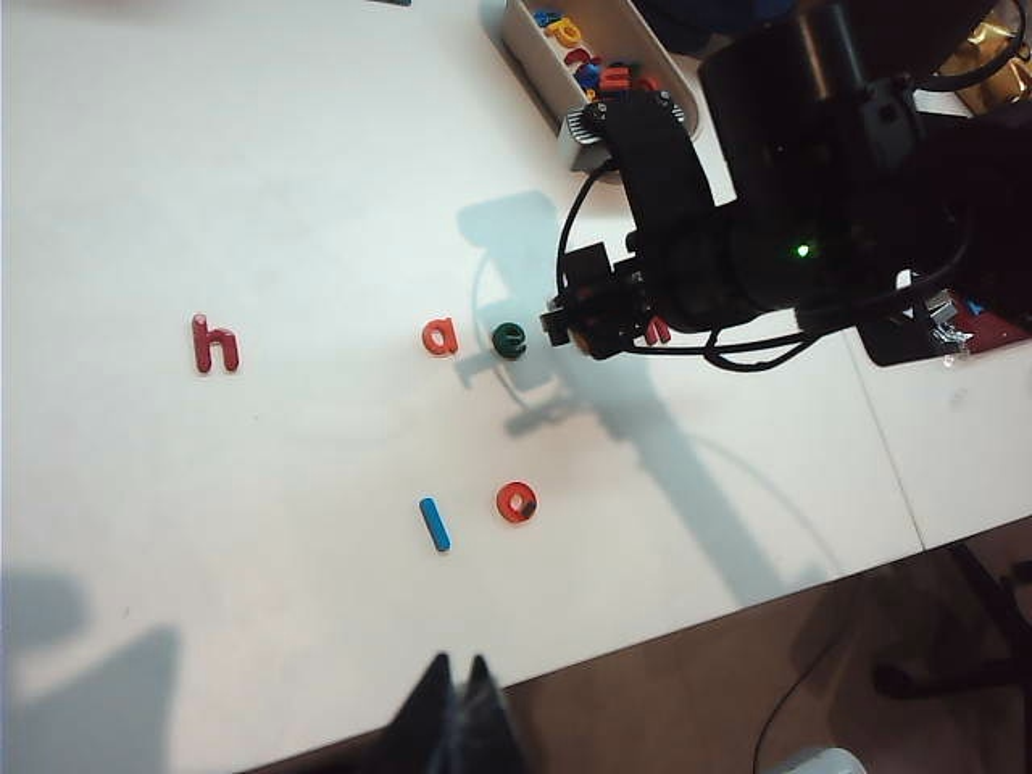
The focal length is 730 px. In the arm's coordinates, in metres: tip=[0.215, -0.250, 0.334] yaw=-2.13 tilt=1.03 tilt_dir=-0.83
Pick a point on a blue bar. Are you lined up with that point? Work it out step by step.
Blue bar: pixel (428, 507)
Going straight down, the gripper lands at: (226, 730)
Offset right in the image ≈ 0.083 m
Offset up in the image ≈ 0.118 m
Image right, in the arm's axes = (cos(yaw), sin(yaw)) = (cos(-2.13), sin(-2.13)) = (-0.531, -0.848)
Image up, in the arm's axes = (-sin(yaw), cos(yaw)) = (0.848, -0.531)
Move = offset right * image right + offset up * image up = 0.083 * (-0.531, -0.848) + 0.118 * (0.848, -0.531) = (0.056, -0.133) m
New position = tip + move = (0.215, -0.250) + (0.056, -0.133) = (0.271, -0.383) m
Distance to move = sqrt(0.056^2 + (-0.133)^2) = 0.144 m
Lined up (within 0.02 m)? 0.144 >= 0.02, so no
